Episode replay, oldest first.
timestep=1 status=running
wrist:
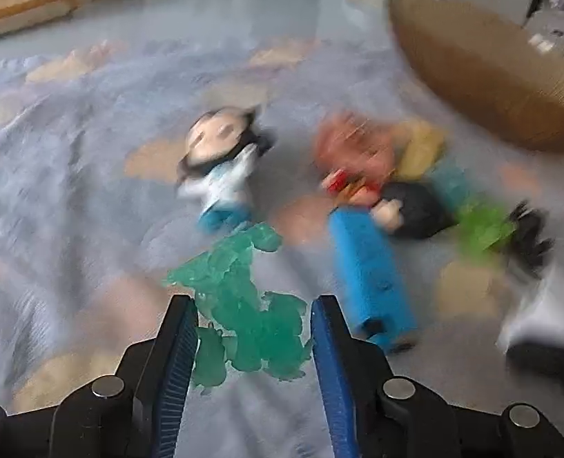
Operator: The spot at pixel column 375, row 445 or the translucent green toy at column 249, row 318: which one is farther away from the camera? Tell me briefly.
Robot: It's the translucent green toy at column 249, row 318.
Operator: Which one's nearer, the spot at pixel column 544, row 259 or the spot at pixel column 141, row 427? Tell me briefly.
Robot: The spot at pixel column 141, row 427 sits closer.
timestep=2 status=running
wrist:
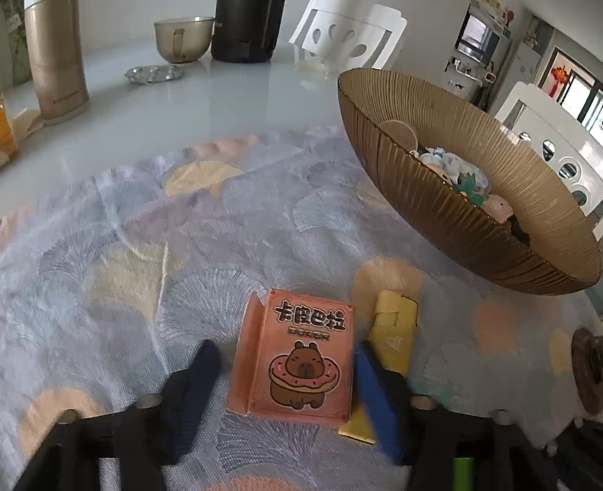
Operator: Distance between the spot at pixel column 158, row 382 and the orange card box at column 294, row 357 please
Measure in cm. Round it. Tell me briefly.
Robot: roughly 6 cm
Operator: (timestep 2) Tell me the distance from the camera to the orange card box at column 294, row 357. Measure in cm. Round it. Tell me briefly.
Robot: 11 cm from the camera.
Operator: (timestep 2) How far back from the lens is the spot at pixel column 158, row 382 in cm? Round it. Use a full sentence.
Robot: The spot at pixel column 158, row 382 sits about 10 cm away.
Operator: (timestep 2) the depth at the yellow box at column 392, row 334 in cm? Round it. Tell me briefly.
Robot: I'd estimate 13 cm.
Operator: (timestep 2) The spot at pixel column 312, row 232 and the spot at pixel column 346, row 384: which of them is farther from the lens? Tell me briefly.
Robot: The spot at pixel column 312, row 232.
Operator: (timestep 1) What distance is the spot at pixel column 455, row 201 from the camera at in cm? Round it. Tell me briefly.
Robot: Depth: 24 cm.
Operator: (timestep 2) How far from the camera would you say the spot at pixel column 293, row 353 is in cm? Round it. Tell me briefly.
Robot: I'd say 11 cm.
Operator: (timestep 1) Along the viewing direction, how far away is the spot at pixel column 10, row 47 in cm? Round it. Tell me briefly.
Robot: 31 cm, roughly.
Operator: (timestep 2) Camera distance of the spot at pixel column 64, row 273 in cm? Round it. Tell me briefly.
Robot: That's 12 cm.
